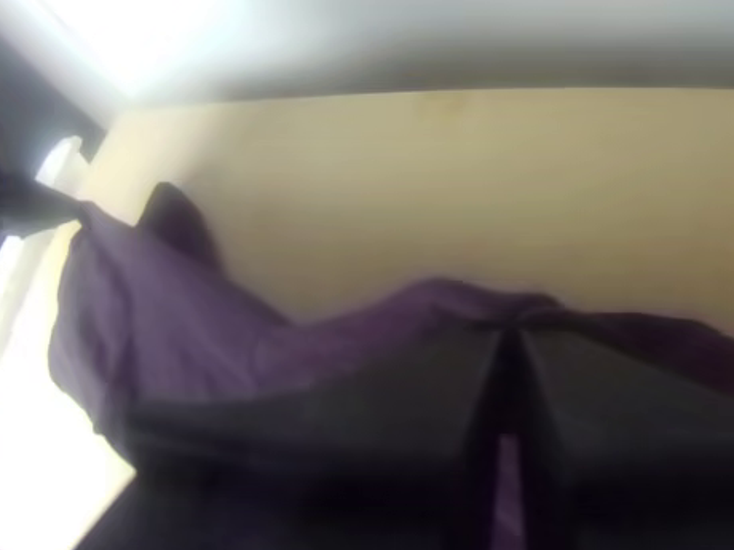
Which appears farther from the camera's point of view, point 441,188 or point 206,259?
point 206,259

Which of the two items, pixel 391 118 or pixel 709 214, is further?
pixel 391 118

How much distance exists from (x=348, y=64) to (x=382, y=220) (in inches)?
12.83

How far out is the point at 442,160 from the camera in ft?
1.042

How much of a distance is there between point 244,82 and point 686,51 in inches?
23.65

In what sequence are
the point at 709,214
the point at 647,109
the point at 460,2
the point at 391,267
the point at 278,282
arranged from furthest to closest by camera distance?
the point at 460,2, the point at 278,282, the point at 391,267, the point at 647,109, the point at 709,214

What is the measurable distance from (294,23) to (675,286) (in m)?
0.494

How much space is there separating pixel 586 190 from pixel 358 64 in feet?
1.283

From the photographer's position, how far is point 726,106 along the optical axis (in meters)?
0.220

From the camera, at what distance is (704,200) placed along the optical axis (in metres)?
0.212

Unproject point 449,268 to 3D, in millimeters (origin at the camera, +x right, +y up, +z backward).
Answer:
(42, 3, -282)

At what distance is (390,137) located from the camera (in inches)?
13.91

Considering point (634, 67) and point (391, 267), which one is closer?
point (391, 267)

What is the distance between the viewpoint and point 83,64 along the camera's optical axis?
1061mm

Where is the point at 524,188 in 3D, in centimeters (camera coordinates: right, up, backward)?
(8.2, 4.5, -27.5)

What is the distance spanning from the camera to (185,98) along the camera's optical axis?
36.36 inches

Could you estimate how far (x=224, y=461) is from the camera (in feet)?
0.147

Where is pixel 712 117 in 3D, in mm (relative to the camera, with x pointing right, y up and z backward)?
(169, 76, -224)

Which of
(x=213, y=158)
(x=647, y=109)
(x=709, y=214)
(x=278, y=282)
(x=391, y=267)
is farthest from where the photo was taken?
(x=213, y=158)

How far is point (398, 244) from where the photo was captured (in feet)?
1.017

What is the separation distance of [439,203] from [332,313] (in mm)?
88

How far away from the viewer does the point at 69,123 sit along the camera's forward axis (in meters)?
1.497

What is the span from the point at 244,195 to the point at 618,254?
0.292 m
